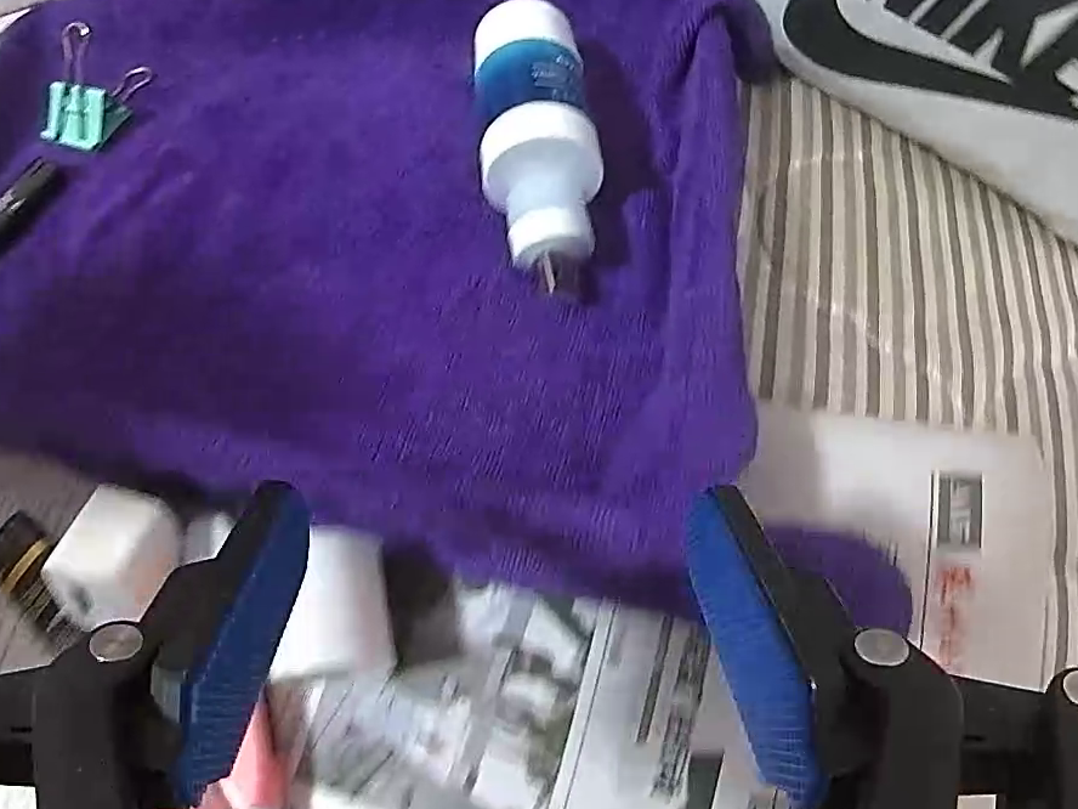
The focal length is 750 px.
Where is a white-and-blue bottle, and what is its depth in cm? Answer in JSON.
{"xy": [537, 124], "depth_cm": 20.7}
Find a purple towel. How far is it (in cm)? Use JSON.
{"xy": [340, 258], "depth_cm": 23.1}
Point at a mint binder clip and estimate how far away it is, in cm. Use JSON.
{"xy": [81, 112], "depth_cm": 27.8}
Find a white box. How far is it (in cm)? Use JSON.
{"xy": [109, 555], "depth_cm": 15.4}
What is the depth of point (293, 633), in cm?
14.6
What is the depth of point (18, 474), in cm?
20.3
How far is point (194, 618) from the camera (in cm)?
7.6
